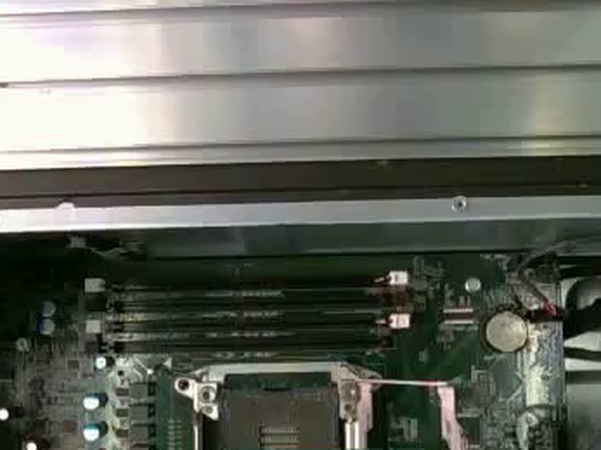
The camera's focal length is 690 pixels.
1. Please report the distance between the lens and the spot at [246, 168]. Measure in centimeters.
The camera is 20.1 centimeters from the spot at [246, 168].
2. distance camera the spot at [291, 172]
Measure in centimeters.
Around 20.1 centimeters.
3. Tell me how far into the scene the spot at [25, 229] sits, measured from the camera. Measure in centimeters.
Looks like 19.9 centimeters.
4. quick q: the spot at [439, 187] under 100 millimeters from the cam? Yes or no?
no
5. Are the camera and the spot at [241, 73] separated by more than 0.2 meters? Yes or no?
yes
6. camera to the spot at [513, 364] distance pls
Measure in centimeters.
Somewhere near 33.9 centimeters.
